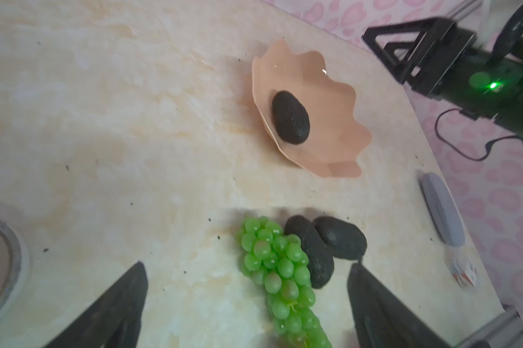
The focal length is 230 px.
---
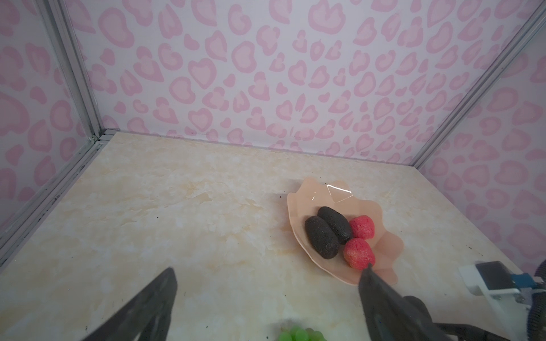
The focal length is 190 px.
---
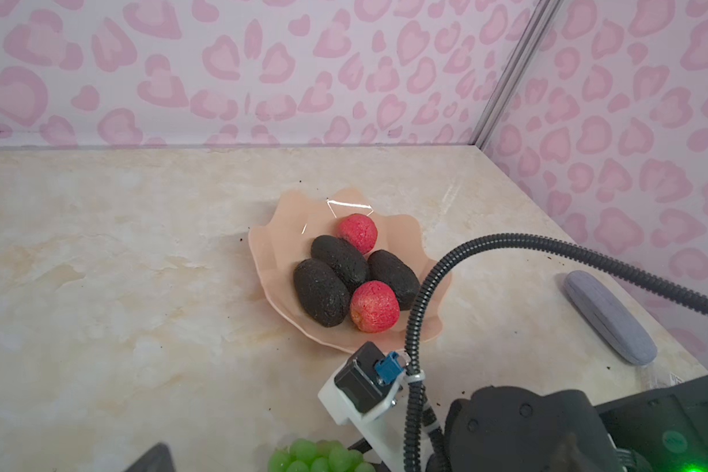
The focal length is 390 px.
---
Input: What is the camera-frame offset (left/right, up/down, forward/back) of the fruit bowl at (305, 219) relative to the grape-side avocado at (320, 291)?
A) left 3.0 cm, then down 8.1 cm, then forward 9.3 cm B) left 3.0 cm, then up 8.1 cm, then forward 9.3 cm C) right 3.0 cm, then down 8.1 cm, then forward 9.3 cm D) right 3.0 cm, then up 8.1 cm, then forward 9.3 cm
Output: B)
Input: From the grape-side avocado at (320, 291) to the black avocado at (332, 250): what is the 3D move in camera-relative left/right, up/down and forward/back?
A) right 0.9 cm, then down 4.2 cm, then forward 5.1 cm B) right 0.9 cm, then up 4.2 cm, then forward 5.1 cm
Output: B)
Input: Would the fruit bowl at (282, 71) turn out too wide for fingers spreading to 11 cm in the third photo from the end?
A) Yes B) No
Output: A)
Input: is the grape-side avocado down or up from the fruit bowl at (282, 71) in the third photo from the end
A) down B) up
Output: A)
